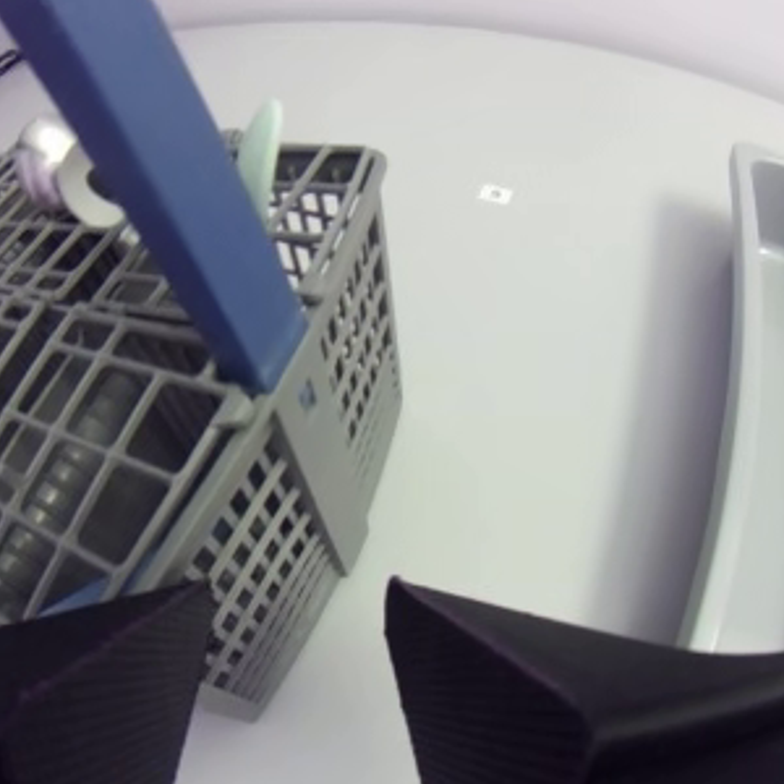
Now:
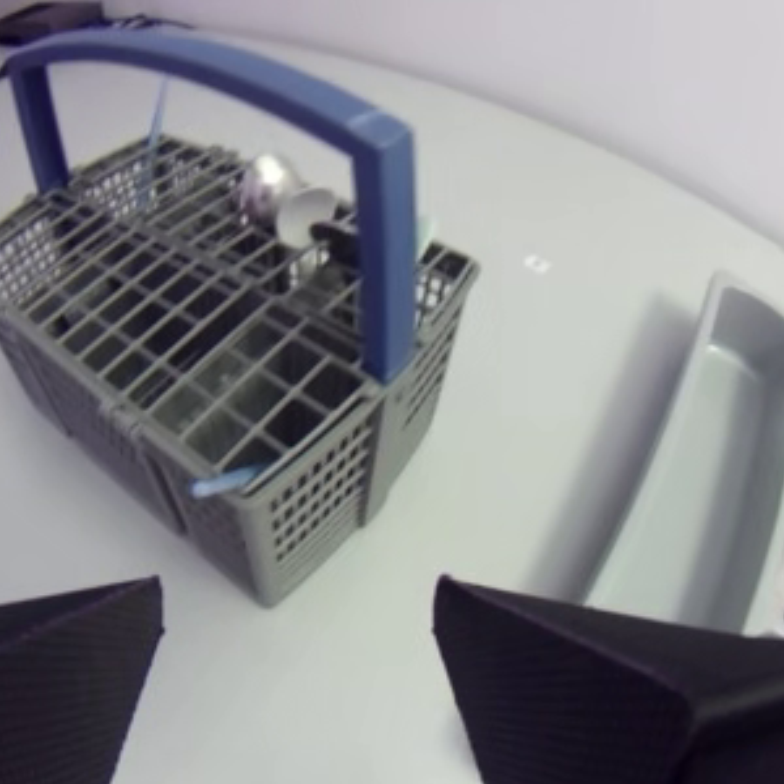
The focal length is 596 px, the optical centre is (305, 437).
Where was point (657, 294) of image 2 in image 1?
[666, 195]
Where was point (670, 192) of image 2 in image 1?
[647, 70]
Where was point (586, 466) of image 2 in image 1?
[631, 459]
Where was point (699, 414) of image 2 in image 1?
[763, 342]
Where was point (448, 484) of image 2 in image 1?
[436, 536]
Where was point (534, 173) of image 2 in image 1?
[479, 84]
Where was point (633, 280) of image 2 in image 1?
[634, 182]
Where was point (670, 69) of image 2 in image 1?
out of view
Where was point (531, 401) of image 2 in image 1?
[536, 380]
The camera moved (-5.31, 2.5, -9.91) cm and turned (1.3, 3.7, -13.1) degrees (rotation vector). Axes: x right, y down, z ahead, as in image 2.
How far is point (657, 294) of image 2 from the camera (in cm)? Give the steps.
In image 1: (666, 195)
Lens distortion: too large to triangulate
Estimated depth ~ 40.4 cm
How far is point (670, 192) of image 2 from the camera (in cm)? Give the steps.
In image 1: (647, 70)
Lens distortion: too large to triangulate
Estimated depth ~ 49.6 cm
